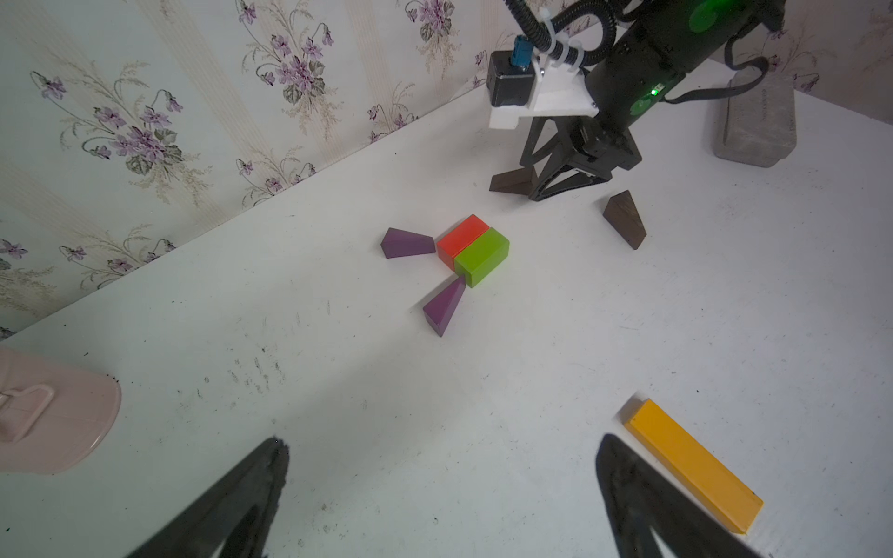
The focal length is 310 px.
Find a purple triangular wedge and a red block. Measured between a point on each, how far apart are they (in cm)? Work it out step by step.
Purple triangular wedge: pixel (401, 242), depth: about 37.1 cm
Red block: pixel (472, 227), depth: about 36.8 cm
Gap in the image plane: about 8.5 cm
Depth gap = 37.1 - 36.8 = 0.3 cm
Straight-line distance = sqrt(gap in the image plane^2 + depth gap^2) = sqrt(8.5^2 + 0.3^2) = 8.5 cm
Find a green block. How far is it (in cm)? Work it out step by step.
Pixel: (485, 252)
Opposite edges: (462, 274), (503, 236)
Apparent size = sqrt((503 - 462)^2 + (274 - 236)^2) = 56 px
True size: about 6.4 cm
Distance from the camera = focal length * true size / apparent size = 310 * 6.4 / 56 = 35.4 cm
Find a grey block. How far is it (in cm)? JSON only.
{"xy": [758, 129], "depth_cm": 39.6}
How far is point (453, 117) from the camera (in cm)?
53.4
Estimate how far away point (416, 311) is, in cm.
35.4
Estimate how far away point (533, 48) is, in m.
0.22
